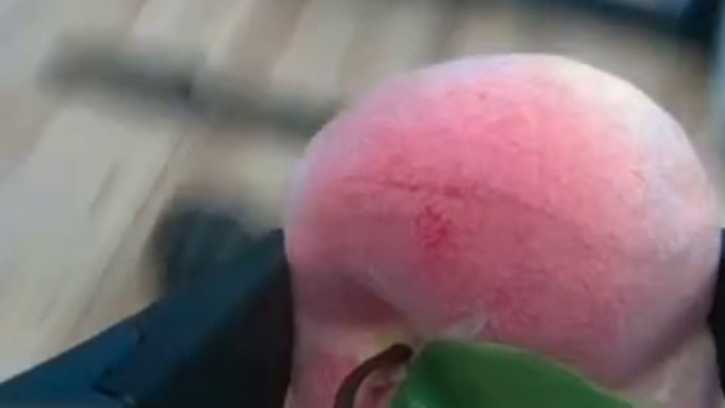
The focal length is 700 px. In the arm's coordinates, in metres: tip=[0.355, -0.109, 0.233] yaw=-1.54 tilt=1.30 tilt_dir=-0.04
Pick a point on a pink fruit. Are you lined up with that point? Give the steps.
Pink fruit: at (500, 220)
Going straight down, the gripper lands at: (510, 261)
Gap right in the picture ≈ -0.008 m
Gap up in the picture ≈ -0.014 m, after correcting for the viewing angle (in raw pixels, the point is above the landing spot)
Picture right, in the arm's axes = (cos(yaw), sin(yaw)) = (cos(-1.54), sin(-1.54)) = (0.031, -1.000)
Picture up, in the arm's axes = (-sin(yaw), cos(yaw)) = (1.000, 0.031)
Move = gap right × picture right + gap up × picture up = -0.008 × (0.031, -1.000) + (-0.014) × (1.000, 0.031) = (-0.014, 0.008) m
New position = tip + move = (0.355, -0.109) + (-0.014, 0.008) = (0.341, -0.101) m
Distance to move = √((-0.014)² + 0.008²) = 0.016 m
Lined up (within 0.02 m)? 0.016 < 0.02, so yes
